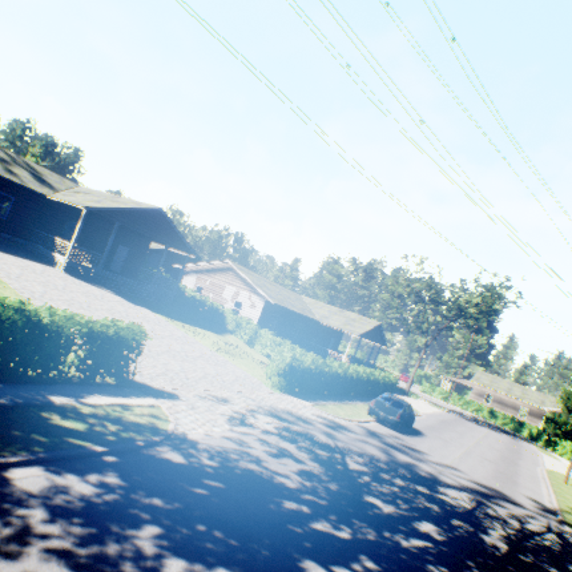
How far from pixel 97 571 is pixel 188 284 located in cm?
3788

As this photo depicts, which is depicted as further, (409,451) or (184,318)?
(184,318)

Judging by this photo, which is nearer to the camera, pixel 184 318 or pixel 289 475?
pixel 289 475

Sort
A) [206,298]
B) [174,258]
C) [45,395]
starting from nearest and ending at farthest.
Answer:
[45,395], [206,298], [174,258]

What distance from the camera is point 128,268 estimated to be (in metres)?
36.1

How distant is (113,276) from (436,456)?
891 inches

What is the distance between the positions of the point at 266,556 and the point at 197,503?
1.62 m

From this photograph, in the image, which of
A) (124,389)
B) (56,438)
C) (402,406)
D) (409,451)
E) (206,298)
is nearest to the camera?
(56,438)

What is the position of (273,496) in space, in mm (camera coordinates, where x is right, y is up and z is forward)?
(-301, -4714, 9396)

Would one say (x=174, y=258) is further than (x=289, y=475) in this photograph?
Yes

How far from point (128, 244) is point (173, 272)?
12.7m

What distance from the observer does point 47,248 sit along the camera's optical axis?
29.7m

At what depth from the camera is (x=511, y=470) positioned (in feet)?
86.0

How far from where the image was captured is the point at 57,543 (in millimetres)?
5402

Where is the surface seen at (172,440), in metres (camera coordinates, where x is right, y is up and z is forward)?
(-2.81, -3.82, 10.20)

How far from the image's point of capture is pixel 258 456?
1149 centimetres

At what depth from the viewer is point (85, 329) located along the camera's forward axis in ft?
36.9

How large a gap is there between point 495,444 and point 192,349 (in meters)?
27.6

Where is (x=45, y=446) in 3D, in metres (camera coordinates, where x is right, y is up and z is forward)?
(-4.40, -2.94, 7.45)

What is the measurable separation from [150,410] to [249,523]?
15.8ft

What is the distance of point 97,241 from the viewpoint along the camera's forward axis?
3294 cm

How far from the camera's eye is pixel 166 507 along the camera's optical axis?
23.9 feet

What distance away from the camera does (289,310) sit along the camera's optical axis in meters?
41.5
